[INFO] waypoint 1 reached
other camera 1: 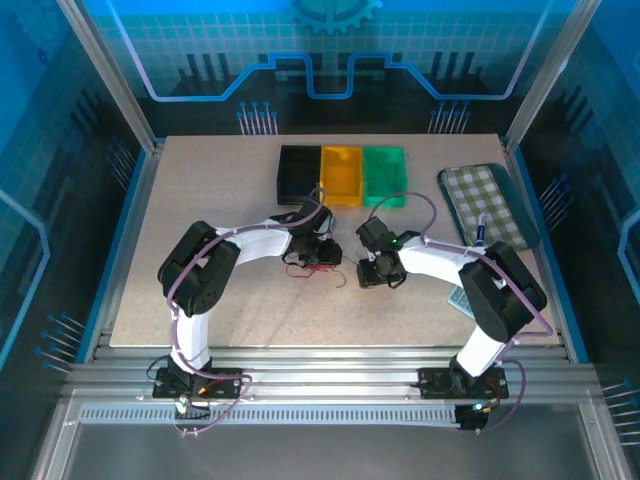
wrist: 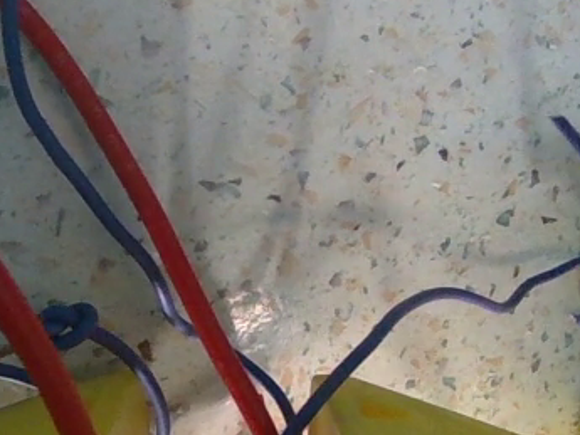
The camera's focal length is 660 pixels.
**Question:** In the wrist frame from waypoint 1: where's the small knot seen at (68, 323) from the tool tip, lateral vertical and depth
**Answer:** Left: 2.1cm / up: 1.4cm / forward: 0.1cm

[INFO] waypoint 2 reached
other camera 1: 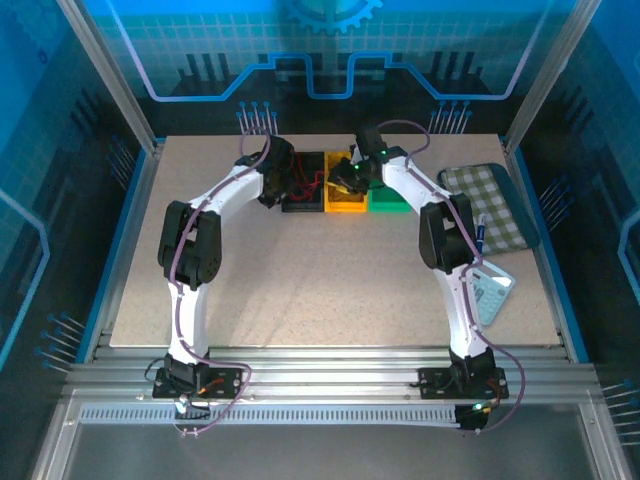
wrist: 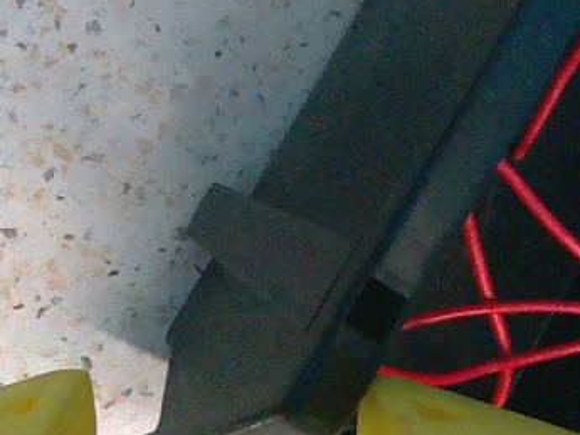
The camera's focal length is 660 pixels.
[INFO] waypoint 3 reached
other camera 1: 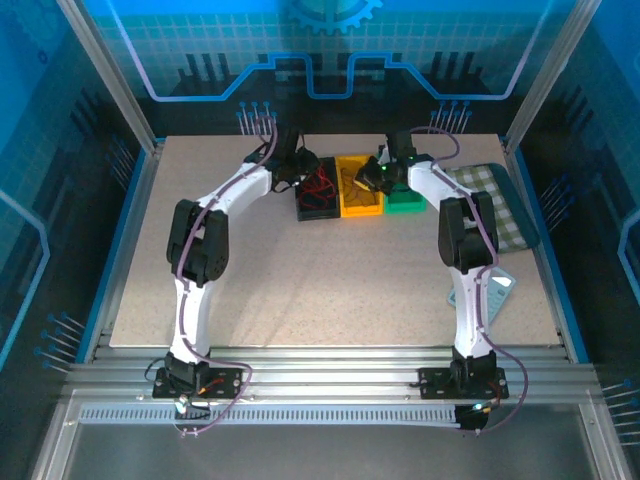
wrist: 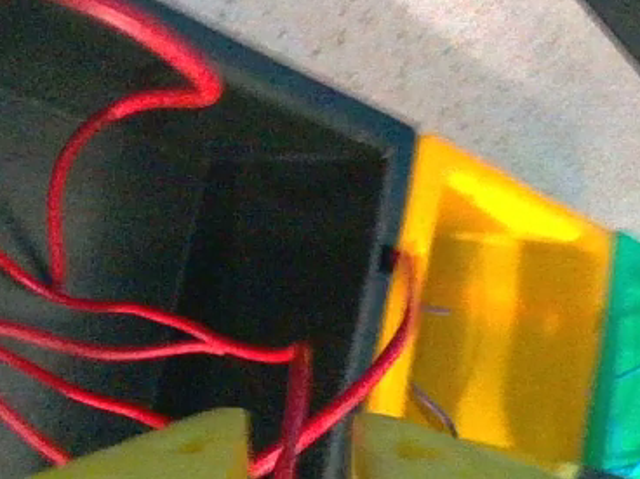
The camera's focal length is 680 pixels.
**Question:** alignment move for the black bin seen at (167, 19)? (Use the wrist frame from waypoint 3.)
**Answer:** Left: 2.6cm / up: 4.5cm

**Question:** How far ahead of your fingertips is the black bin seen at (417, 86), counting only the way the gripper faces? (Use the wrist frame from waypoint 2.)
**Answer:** 3.8cm

